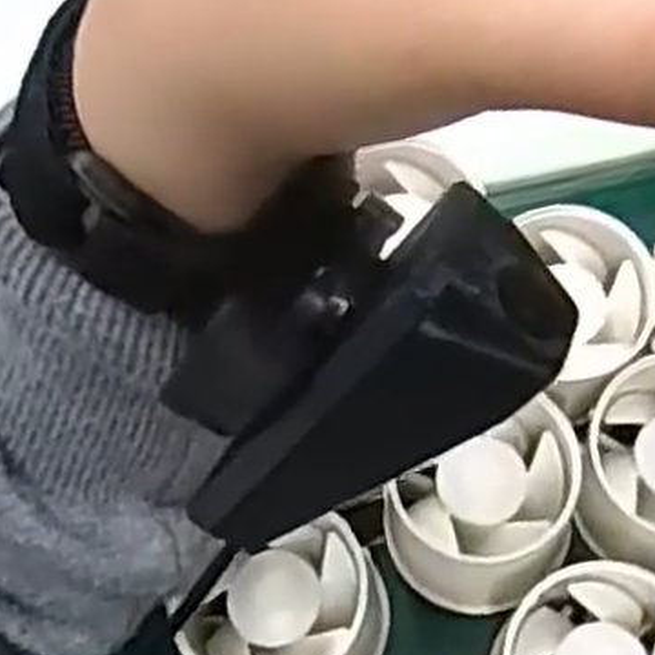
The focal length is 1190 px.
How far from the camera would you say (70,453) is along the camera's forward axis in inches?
9.66

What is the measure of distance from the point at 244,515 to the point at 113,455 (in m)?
0.053

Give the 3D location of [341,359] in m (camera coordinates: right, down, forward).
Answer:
(0.002, 0.004, 0.169)

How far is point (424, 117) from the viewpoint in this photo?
0.465 ft

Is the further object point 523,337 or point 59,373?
point 59,373

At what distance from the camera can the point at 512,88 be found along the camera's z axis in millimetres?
125

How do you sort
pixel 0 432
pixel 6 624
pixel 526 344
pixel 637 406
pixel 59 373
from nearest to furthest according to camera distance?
pixel 526 344, pixel 59 373, pixel 0 432, pixel 6 624, pixel 637 406

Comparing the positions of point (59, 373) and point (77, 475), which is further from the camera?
point (77, 475)

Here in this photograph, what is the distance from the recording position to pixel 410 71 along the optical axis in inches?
5.09

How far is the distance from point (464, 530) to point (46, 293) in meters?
0.161

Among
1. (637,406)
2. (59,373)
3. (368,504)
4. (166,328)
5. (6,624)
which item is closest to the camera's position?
(166,328)

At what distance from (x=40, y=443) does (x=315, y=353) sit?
0.316 feet

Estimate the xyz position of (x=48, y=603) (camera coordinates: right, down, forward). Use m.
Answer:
(-0.063, 0.062, 0.277)

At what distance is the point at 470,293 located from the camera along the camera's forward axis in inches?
6.52

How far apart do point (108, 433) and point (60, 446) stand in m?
0.013

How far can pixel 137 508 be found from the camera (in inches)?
10.15

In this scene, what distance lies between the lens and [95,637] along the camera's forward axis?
0.944 ft

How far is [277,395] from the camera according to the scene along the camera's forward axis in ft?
0.584

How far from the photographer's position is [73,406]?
9.11 inches

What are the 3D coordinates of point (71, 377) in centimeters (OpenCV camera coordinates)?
(-4.7, 0.9, 22.4)

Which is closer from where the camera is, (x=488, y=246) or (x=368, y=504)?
(x=488, y=246)

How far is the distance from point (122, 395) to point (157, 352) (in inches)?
1.08

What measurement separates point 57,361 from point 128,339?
0.087 feet
